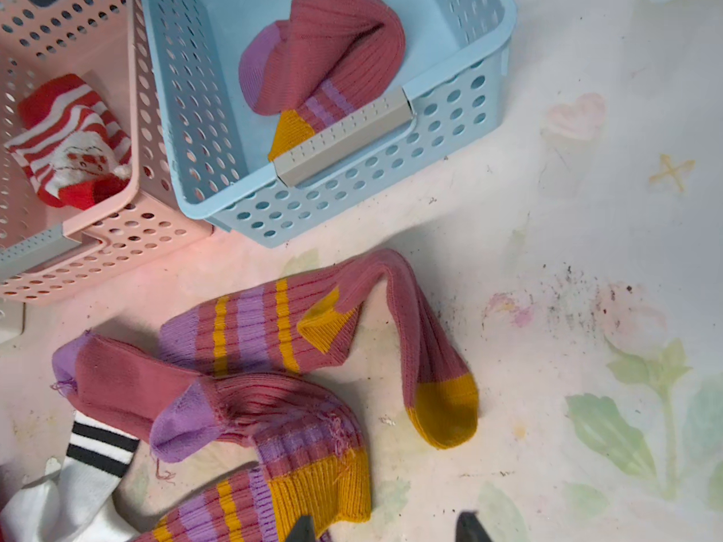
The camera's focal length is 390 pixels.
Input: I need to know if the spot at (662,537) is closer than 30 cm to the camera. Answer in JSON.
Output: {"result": true}
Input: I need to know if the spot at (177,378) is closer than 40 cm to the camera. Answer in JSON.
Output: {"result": true}
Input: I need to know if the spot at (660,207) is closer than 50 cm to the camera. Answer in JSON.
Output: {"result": true}
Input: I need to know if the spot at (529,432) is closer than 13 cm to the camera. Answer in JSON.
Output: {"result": false}
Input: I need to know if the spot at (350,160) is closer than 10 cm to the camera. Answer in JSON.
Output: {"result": false}
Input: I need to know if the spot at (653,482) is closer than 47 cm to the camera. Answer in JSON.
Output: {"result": true}
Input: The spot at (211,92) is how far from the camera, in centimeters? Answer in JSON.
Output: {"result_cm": 34.4}
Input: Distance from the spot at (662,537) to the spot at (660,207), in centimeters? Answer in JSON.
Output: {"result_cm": 17.6}
